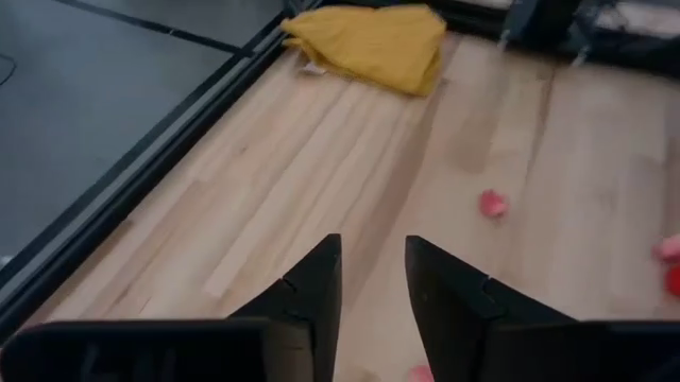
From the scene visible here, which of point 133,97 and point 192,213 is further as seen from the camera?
point 133,97

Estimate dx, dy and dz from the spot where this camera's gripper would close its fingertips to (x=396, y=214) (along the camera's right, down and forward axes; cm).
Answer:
(4.9, 0.3, 26.3)

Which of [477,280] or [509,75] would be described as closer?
[477,280]

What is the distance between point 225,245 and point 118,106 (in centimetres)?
187.2

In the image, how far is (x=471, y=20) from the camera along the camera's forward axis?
1.832 feet

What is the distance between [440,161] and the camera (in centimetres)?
41.2

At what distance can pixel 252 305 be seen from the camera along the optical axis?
0.06m

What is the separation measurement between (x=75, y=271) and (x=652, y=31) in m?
0.82

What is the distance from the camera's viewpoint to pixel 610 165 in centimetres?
40.0

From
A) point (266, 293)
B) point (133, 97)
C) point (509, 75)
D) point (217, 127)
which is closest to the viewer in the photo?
point (266, 293)

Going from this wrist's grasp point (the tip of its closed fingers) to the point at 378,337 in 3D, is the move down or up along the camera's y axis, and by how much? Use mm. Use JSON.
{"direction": "down", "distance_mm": 108}

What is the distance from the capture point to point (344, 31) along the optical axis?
0.54 m

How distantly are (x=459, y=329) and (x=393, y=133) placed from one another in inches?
15.34

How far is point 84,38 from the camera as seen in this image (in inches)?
86.15

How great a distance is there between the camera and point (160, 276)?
1.131 ft

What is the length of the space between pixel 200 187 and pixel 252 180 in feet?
0.20

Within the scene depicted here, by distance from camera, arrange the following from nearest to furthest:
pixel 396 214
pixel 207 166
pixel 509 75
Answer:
1. pixel 396 214
2. pixel 207 166
3. pixel 509 75

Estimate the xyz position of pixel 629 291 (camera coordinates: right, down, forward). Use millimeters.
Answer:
(266, 90, 315)

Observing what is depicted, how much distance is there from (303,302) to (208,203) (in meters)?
0.36

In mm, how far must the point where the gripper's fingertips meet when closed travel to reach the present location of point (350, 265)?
238

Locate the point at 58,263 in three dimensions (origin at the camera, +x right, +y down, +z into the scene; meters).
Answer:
(-0.283, 0.069, 0.339)

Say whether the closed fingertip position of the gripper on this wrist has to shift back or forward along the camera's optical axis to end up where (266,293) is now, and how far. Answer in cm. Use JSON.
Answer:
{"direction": "back", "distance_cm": 4.2}

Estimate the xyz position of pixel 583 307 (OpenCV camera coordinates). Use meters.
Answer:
(0.219, 0.102, 0.308)

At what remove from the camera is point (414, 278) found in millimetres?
96

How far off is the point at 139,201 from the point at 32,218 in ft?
4.86

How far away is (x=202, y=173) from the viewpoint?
41.6 centimetres

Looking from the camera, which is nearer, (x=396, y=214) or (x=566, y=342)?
(x=566, y=342)
